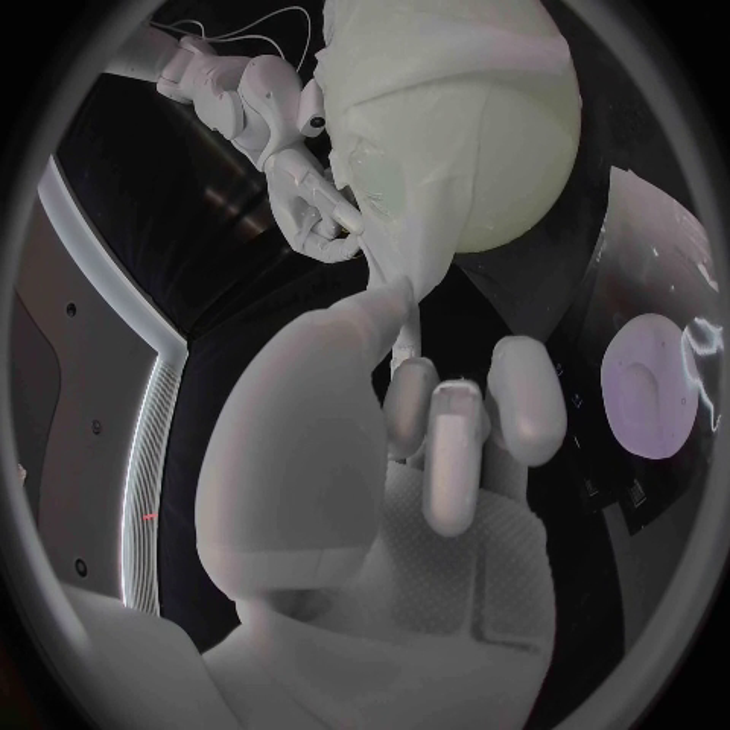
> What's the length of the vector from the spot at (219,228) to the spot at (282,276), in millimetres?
The vector from the spot at (219,228) to the spot at (282,276) has a length of 410 mm.
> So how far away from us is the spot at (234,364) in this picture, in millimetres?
Measured from the camera, the spot at (234,364) is 900 mm away.
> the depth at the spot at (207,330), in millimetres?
The camera is separated from the spot at (207,330) by 1149 mm.
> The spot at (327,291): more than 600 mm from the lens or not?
Yes.
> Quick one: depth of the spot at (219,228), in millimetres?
The estimated depth of the spot at (219,228) from the camera is 832 mm.
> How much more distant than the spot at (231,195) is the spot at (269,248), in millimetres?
The additional distance from the camera to the spot at (269,248), beyond the spot at (231,195), is 239 mm.
